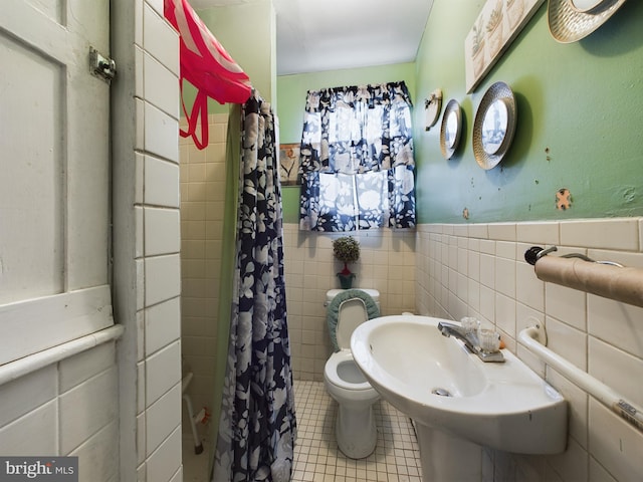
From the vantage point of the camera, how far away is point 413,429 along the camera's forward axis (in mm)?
1564

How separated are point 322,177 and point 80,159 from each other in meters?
1.72

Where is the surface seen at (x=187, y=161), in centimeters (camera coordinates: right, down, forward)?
(-80, -48, 153)

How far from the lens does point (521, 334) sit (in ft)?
2.05

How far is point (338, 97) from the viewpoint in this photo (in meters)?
2.02

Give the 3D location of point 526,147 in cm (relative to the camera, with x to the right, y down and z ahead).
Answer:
(60, -28, 75)

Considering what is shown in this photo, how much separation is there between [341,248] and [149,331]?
1.53 m

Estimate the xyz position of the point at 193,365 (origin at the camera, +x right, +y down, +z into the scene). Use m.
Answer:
(-0.75, 0.73, 1.50)

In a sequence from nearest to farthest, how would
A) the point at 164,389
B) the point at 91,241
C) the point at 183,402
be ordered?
the point at 91,241, the point at 164,389, the point at 183,402

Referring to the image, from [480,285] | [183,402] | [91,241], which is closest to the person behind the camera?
[91,241]

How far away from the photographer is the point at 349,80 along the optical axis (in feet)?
6.75

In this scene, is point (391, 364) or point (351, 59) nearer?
point (391, 364)

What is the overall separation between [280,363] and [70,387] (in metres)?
0.98

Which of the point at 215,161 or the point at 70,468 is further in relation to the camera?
the point at 215,161

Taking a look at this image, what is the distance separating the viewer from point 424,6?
1527mm

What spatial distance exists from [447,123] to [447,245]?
0.62 metres

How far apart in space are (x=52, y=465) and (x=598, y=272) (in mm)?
897

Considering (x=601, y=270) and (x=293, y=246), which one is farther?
(x=293, y=246)

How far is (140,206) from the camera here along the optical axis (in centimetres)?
50

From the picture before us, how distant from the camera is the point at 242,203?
46.3 inches

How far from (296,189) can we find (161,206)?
1595 mm

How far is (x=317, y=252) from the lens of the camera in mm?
2080

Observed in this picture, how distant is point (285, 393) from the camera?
1.30 meters
